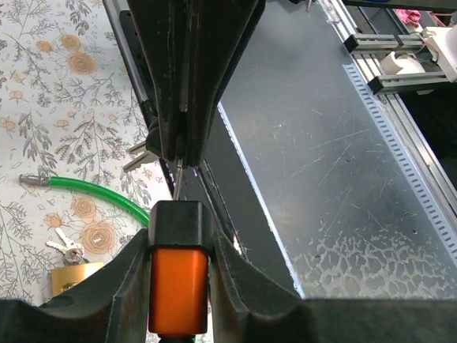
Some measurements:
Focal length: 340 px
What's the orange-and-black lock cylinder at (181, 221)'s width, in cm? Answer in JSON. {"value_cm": 1.7}
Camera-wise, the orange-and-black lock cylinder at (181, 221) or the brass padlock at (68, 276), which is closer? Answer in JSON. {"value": "orange-and-black lock cylinder"}
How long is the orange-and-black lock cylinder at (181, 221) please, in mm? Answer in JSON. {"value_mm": 42}
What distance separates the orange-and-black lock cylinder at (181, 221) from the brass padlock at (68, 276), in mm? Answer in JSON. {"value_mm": 293}
